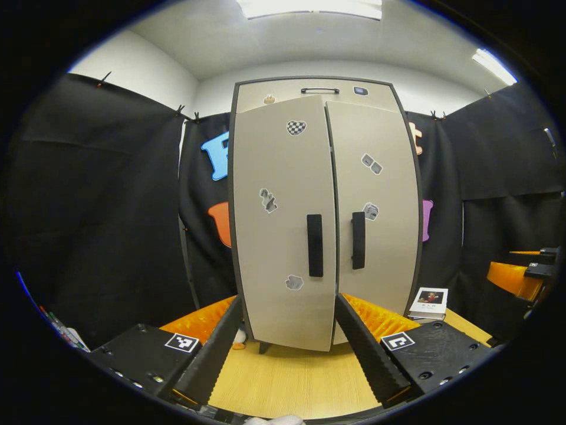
The segment joining the beige shoe cabinet at (325, 88) and the small book at (430, 302) has a length of 96.5 cm.
The segment joining pixel (190, 268) and pixel (300, 211) has a length of 103.9 cm.
The segment joining pixel (202, 295) and pixel (247, 278) has a length of 90.5 cm.
The segment joining pixel (211, 275) and pixel (148, 144) has a length of 95.2 cm.
